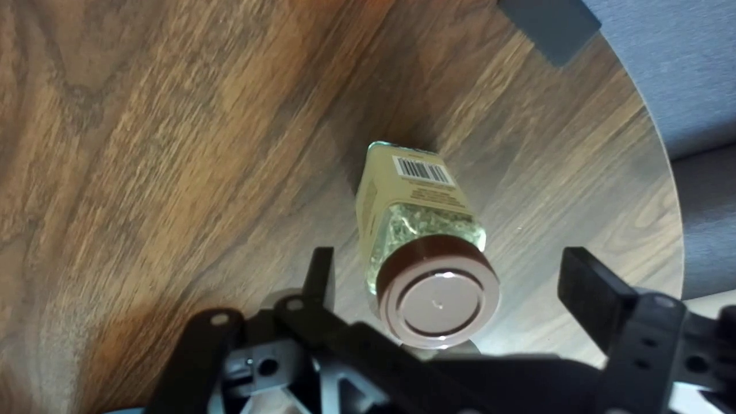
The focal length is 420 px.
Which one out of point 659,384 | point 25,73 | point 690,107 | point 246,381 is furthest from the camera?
point 690,107

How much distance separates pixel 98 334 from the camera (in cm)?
27.8

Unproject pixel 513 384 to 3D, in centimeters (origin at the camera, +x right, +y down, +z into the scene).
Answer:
(3.0, 3.6, 8.7)

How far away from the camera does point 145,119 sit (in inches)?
8.36

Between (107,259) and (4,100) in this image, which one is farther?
(107,259)

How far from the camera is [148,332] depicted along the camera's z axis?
28.0 cm

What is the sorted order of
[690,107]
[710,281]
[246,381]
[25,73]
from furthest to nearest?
[710,281]
[690,107]
[25,73]
[246,381]

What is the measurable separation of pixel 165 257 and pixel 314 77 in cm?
14.1

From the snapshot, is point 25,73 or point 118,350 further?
point 118,350

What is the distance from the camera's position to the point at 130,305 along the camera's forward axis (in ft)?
0.878

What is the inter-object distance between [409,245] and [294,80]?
0.360 feet

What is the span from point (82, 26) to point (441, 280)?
0.631 feet

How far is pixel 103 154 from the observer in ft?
0.718

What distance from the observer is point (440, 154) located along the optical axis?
0.238 metres

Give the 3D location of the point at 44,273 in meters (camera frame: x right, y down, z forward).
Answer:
(-0.194, 0.038, 0.251)

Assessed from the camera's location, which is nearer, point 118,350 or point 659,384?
point 659,384

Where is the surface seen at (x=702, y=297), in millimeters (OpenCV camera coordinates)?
(851, 227, 1084)

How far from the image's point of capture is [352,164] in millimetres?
235

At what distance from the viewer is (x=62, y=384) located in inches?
11.71

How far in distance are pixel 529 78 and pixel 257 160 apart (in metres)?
0.151

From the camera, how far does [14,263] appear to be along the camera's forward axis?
24.5 centimetres

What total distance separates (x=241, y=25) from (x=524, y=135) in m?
0.158

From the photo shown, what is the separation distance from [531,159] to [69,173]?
0.829ft
